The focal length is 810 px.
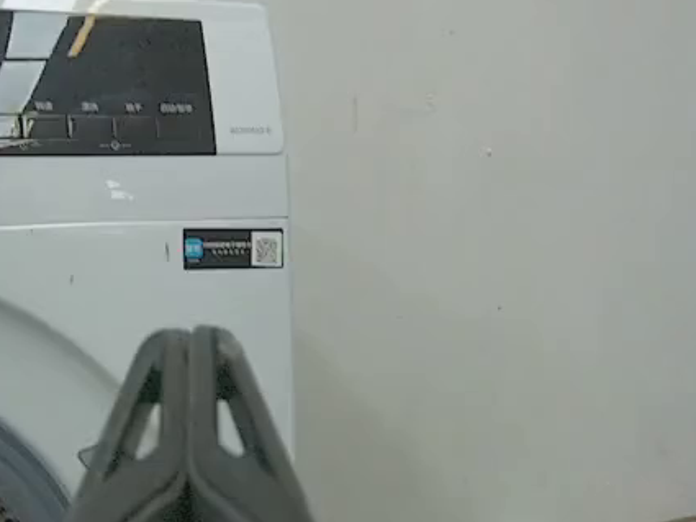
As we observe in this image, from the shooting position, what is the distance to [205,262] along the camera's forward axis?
46.4 cm

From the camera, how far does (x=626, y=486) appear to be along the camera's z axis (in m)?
1.420

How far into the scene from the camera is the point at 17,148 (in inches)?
16.08

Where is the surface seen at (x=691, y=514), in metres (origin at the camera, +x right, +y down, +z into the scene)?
(0.599, 0.452, 1.502)

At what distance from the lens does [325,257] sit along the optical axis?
1112 mm

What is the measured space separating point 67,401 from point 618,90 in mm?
1109

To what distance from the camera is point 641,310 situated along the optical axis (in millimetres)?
1394

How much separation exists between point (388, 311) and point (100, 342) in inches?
29.83

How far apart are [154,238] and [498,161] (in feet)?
2.832

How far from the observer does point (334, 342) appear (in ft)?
3.707

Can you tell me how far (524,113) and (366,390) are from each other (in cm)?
47.3

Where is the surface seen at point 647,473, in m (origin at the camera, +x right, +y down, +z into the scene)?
(0.500, 0.365, 1.440)

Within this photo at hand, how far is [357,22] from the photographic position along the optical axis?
1.118m

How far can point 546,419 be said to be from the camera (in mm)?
1326

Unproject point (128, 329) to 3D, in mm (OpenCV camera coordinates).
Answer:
(-125, 39, 441)

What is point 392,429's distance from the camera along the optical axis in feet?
3.900
